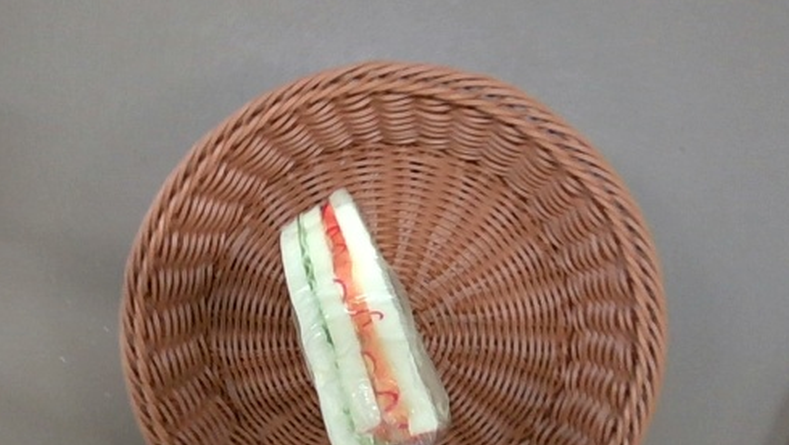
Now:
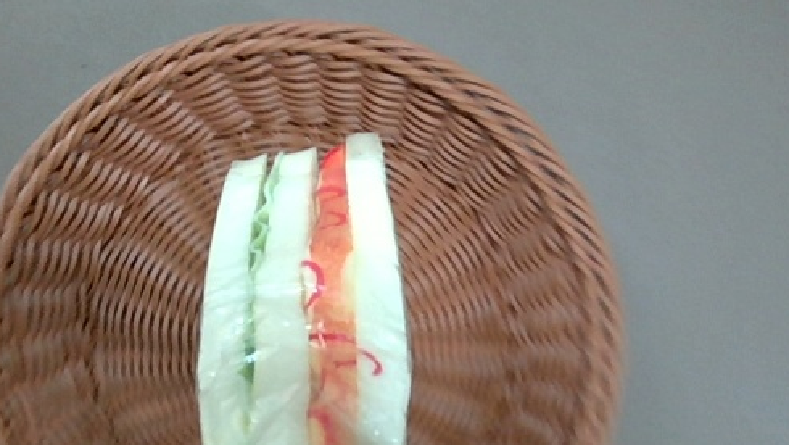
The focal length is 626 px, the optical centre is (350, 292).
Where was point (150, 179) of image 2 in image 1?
[227, 235]
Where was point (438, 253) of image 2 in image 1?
[479, 222]
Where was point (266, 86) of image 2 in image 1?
[297, 134]
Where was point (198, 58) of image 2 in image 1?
[240, 133]
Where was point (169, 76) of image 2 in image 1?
[222, 154]
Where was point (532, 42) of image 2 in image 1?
[507, 14]
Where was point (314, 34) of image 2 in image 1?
[324, 83]
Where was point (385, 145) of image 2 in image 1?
[408, 146]
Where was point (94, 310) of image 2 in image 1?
[215, 351]
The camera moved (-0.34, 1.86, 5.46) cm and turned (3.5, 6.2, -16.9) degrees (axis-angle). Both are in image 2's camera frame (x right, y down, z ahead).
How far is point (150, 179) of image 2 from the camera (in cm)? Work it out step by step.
In image 1: (227, 235)
Lens distortion: small
Without the rotation = (227, 235) rotated by (-3.5, -6.2, 16.9) degrees = (174, 228)
Parallax in y = 228 - 179 = 49 px
Pixels from centre = 228 - 292 = -64 px
Depth = (focal length * move down - pixels from centre * move ahead) / parallax = (626 * 1.86 - (-64) * 5.46) / 49 = (1164.36 - (-349.44)) / 49 = 1513.8 / 49 = 30.9 cm
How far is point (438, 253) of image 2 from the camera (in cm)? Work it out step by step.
In image 1: (479, 222)
Lens distortion: small
Without the rotation = (479, 222) rotated by (-3.5, -6.2, 16.9) degrees = (419, 291)
Parallax in y = 291 - 253 = 38 px
Pixels from centre = 291 - 292 = -1 px
Depth = (focal length * move down - pixels from centre * move ahead) / parallax = (626 * 1.86 - (-1) * 5.46) / 38 = (1164.36 - (-5.46)) / 38 = 1169.82 / 38 = 30.8 cm
